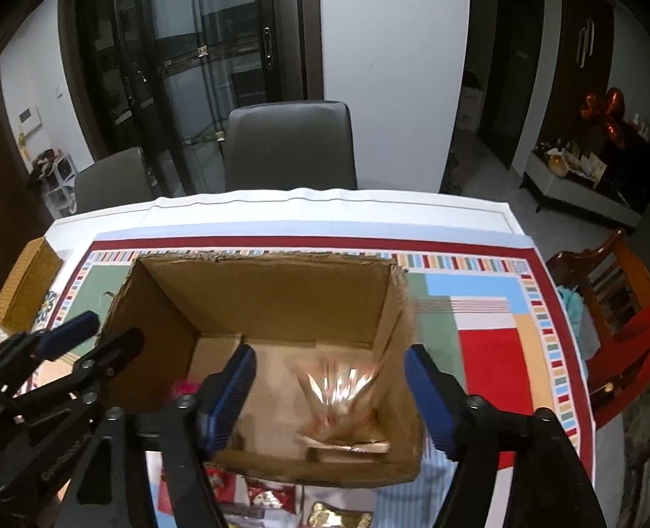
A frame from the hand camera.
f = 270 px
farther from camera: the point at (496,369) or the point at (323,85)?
point at (323,85)
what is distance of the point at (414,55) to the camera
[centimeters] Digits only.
78.6
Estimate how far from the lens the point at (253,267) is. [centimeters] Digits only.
20.0
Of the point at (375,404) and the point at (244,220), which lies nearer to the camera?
point at (375,404)
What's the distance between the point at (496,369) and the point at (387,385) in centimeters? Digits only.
17.7
